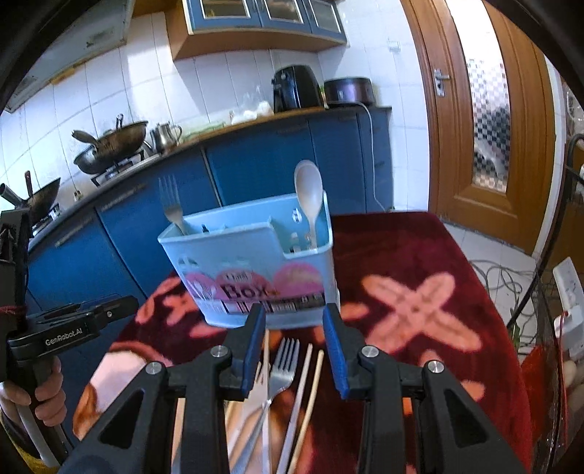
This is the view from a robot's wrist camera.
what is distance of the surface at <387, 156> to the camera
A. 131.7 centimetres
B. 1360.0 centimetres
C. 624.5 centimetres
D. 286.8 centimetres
A. 131.7 centimetres
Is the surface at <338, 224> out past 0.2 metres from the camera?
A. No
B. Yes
B. Yes
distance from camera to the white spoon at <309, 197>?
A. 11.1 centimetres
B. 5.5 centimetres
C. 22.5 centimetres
C. 22.5 centimetres
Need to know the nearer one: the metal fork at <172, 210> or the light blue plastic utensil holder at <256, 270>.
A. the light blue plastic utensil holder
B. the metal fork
A. the light blue plastic utensil holder
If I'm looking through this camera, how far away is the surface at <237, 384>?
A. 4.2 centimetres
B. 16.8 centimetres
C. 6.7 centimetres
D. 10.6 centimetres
C. 6.7 centimetres
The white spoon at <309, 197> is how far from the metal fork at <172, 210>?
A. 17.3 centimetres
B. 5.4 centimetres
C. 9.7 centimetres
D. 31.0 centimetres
A. 17.3 centimetres
